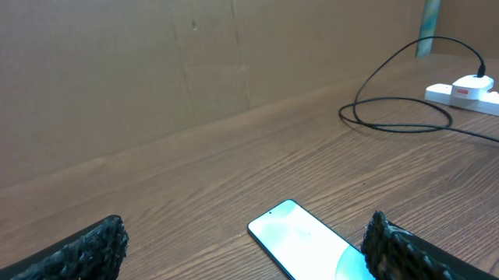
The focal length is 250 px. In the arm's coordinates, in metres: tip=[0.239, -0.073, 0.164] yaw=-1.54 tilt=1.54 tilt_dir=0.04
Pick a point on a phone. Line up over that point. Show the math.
Phone: pixel (314, 256)
Going straight down, the gripper lands: below the image
Error right in the image: about 0.047 m
Error up in the image: about 0.109 m
Image right, in the arm's axes = (cos(yaw), sin(yaw)) = (cos(-1.54), sin(-1.54)) = (0.031, -1.000)
Image up, in the arm's axes = (-sin(yaw), cos(yaw)) = (1.000, 0.031)
Move = error right * image right + error up * image up = 0.047 * (0.031, -1.000) + 0.109 * (1.000, 0.031) = (0.110, -0.044) m
Target = tip + move = (0.239, -0.073) + (0.110, -0.044) = (0.349, -0.117) m
Distance to move = sqrt(0.110^2 + (-0.044)^2) = 0.118 m
Already lined up (within 0.02 m)? 0.118 >= 0.02, so no
